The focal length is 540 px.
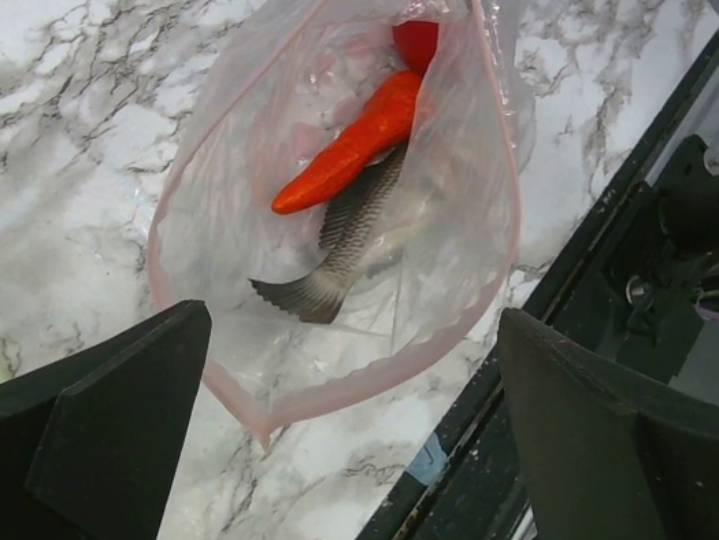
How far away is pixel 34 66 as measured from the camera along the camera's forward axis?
29.0cm

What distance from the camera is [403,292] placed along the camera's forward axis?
0.361 meters

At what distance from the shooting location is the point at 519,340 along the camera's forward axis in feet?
0.420

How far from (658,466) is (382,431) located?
28.5cm

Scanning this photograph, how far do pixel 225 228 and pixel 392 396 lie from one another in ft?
0.487

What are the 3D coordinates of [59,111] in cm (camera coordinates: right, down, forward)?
(-16.4, -8.6, 29.1)

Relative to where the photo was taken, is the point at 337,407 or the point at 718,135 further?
the point at 718,135

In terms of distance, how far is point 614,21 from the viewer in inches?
19.50

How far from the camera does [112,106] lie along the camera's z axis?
303 millimetres

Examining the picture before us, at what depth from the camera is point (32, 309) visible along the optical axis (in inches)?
10.76

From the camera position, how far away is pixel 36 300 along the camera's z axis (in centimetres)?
27.5

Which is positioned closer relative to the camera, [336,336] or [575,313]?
[336,336]

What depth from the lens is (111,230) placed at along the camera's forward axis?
0.293 m

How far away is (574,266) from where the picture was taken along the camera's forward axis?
16.84 inches

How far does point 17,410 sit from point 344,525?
28.0cm

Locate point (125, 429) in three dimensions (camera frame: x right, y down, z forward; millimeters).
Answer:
(-44, 30, 103)

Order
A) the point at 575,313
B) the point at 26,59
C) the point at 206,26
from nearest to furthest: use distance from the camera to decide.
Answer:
the point at 26,59 → the point at 206,26 → the point at 575,313

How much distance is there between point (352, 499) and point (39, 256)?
22.2cm

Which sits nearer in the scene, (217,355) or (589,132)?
(217,355)

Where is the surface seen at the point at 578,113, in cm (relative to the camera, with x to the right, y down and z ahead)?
(19.0, -13.6, 45.6)

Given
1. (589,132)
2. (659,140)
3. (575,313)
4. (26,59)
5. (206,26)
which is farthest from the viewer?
(659,140)

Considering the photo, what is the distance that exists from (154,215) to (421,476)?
0.763 feet

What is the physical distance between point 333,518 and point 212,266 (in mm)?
164
